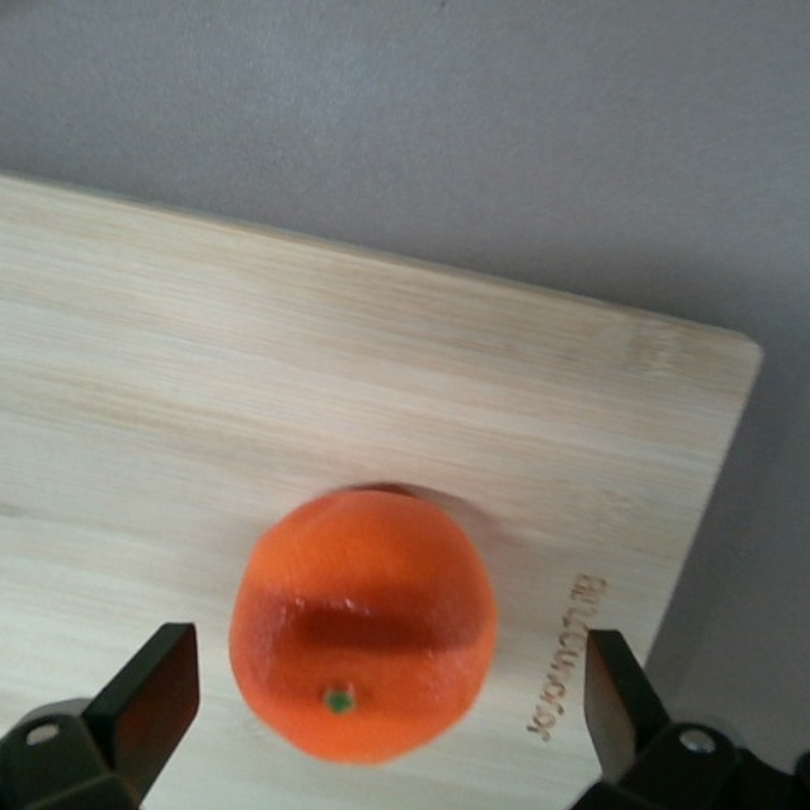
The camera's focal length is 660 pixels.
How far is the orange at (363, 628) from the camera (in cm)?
17.8
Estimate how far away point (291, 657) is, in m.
0.164
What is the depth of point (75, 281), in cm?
19.4
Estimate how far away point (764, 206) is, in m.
0.190
